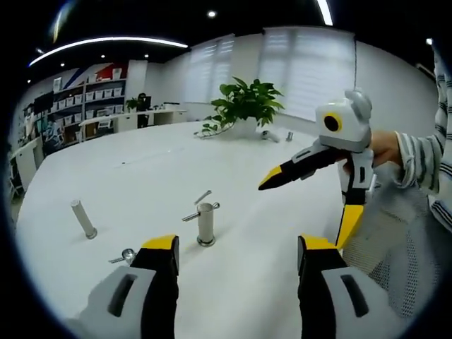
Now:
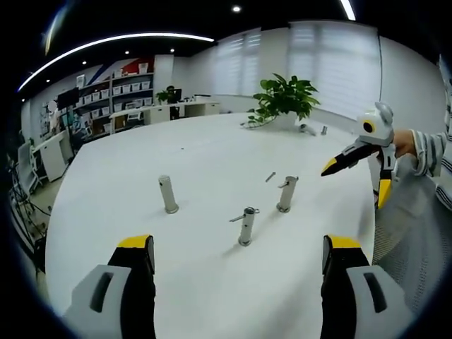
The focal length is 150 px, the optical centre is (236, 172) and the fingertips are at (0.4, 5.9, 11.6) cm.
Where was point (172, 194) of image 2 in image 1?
[87, 218]
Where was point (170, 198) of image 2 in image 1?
[86, 222]
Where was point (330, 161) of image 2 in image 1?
[273, 170]
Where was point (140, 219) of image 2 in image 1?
[63, 245]
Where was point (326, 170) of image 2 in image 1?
[266, 182]
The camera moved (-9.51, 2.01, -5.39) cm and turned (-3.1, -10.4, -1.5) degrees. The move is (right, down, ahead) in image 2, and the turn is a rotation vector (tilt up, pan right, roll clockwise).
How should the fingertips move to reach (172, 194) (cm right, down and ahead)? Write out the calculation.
Match in image 1: (87, 218)
Lens distortion: too large to triangulate
Depth ≈ 22.7 cm
Right of the camera ≈ -10.4 cm
Down from the camera ≈ 3.5 cm
Offset = (right, down, depth) - fingertips = (-10.4, 3.5, 22.7) - (0.4, 5.9, 11.6) = (-10.8, -2.4, 11.1) cm
Between the fingers? no
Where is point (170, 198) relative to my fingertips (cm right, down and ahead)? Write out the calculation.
Match in image 1: (86, 222)
Lens distortion: too large to triangulate
Depth ≈ 22.5 cm
Right of the camera ≈ -10.7 cm
Down from the camera ≈ 4.1 cm
Offset = (right, down, depth) - fingertips = (-10.7, 4.1, 22.5) - (0.4, 5.9, 11.6) = (-11.1, -1.8, 10.9) cm
Between the fingers? no
